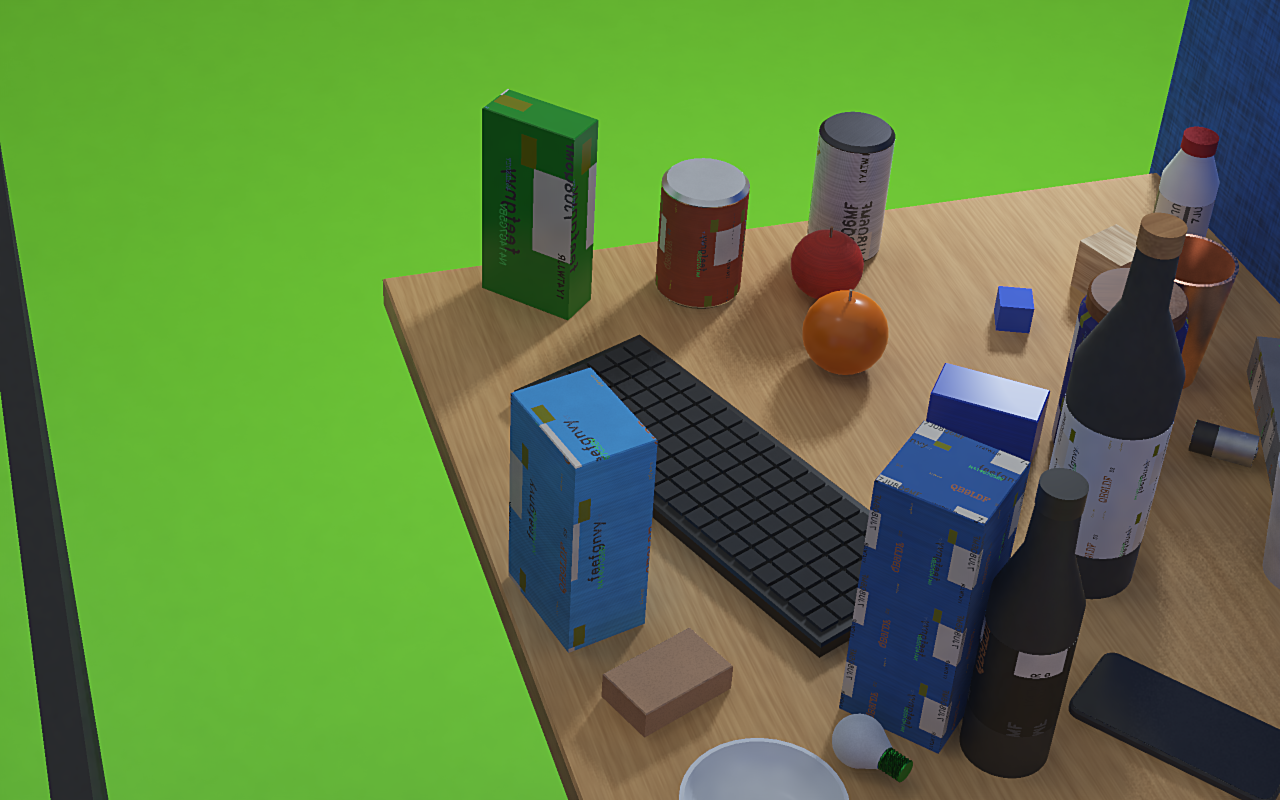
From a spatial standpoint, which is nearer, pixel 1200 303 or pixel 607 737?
pixel 607 737

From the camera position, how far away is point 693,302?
5.781ft

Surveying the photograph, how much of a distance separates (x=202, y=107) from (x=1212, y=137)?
2250 millimetres

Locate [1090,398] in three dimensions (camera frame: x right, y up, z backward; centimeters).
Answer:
(30.8, 0.1, -141.2)

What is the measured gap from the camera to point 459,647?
2.61 metres

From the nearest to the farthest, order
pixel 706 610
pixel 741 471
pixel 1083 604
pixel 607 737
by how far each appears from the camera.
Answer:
1. pixel 1083 604
2. pixel 607 737
3. pixel 706 610
4. pixel 741 471

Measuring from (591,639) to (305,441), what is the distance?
5.034 ft

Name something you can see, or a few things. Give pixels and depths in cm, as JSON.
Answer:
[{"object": "can", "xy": [852, 178], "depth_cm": 177.5}, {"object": "battery", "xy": [1224, 443], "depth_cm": 162.7}]

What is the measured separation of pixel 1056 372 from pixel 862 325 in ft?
0.60

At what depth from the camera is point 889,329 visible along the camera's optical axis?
1.76 m

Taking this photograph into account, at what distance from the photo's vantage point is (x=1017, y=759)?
53.44 inches

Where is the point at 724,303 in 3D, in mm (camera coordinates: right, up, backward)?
(72, 83, -1772)

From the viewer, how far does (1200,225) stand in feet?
5.89

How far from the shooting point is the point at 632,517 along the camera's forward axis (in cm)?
139.2

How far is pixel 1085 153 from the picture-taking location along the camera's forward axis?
3635 mm

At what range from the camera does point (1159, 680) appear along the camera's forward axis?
1.44 meters

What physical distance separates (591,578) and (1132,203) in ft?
2.59

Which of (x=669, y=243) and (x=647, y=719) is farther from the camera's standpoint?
(x=669, y=243)
